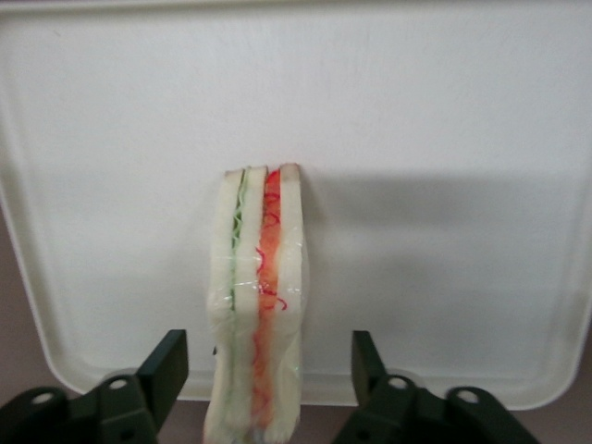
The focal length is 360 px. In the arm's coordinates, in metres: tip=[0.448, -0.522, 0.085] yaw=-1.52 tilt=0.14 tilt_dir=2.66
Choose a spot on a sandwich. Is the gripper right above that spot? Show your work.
Sandwich: pixel (257, 296)
Going straight down, the gripper lands at: (274, 331)
Gap right in the picture ≈ -0.008 m
Gap up in the picture ≈ 0.013 m
Picture right, in the arm's axes = (cos(yaw), sin(yaw)) = (cos(-1.52), sin(-1.52)) = (0.051, -0.999)
Picture up, in the arm's axes = (-sin(yaw), cos(yaw)) = (0.999, 0.051)
Move = gap right × picture right + gap up × picture up = -0.008 × (0.051, -0.999) + 0.013 × (0.999, 0.051) = (0.013, 0.009) m
New position = tip + move = (0.448, -0.522) + (0.013, 0.009) = (0.461, -0.513) m
Length of the move = √(0.013² + 0.009²) = 0.016 m
Lined up (within 0.02 m)? 0.016 < 0.02, so yes
